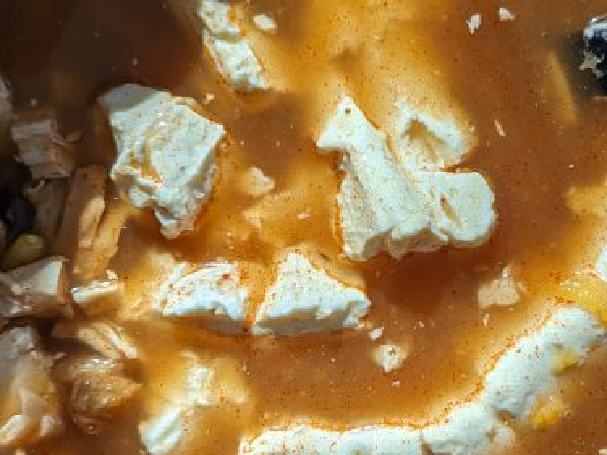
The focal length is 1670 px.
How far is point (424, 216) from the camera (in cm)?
30.2
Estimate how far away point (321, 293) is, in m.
0.304
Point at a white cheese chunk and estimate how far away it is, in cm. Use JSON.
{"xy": [439, 437], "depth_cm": 30.8}
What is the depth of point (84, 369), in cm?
30.5
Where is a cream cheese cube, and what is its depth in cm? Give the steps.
Position in the image: (405, 183)
Endpoints: (322, 127), (488, 238)
Apparent span = √((488 - 322)² + (238 - 127)²) = 200 px
Real span ≈ 3.7 cm
Distance from the camera = focal length × real span / apparent span = 1670 × 3.7 / 200 = 30.9 cm
